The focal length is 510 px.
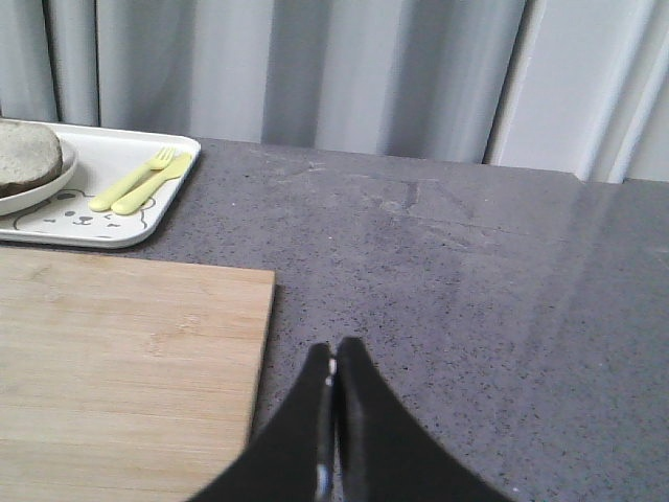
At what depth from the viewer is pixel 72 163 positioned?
1.741ft

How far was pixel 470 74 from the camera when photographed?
27.04 inches

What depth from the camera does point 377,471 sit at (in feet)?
0.218

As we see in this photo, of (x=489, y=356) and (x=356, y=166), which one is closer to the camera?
(x=489, y=356)

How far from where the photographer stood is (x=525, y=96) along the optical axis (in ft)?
2.230

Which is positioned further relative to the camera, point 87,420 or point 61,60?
point 61,60

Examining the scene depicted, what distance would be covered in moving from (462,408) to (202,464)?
0.168 meters

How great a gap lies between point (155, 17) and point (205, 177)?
0.783 ft

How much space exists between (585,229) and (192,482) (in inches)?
19.79

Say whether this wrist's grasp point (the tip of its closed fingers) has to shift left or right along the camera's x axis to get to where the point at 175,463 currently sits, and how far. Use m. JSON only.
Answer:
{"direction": "left", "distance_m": 0.082}

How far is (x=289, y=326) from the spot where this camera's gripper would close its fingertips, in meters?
0.277

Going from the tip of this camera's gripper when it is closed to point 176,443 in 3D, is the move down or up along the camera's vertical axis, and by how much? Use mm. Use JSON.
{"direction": "down", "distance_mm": 76}

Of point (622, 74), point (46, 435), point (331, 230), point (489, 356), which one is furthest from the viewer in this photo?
point (622, 74)

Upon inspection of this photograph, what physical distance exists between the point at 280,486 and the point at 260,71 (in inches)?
27.02

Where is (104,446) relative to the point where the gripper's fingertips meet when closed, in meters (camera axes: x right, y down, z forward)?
(-0.120, 0.075, 0.152)

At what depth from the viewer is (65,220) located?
19.02 inches

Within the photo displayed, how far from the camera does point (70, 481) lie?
25.0cm

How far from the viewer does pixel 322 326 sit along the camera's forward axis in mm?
393

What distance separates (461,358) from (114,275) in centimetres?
26.8

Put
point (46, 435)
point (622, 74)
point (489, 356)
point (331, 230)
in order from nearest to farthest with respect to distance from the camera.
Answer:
point (46, 435)
point (489, 356)
point (331, 230)
point (622, 74)

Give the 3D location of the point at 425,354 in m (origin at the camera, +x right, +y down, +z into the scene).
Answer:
(0.069, 0.084, 0.378)

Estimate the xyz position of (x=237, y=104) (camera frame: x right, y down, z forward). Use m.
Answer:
(-0.130, -0.188, 0.719)

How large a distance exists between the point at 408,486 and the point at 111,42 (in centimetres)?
72.4

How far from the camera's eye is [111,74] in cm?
68.6

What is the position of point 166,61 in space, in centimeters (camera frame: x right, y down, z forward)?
(-22.3, -24.1, 70.3)

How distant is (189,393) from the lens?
0.303 metres

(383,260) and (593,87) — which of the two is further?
(593,87)
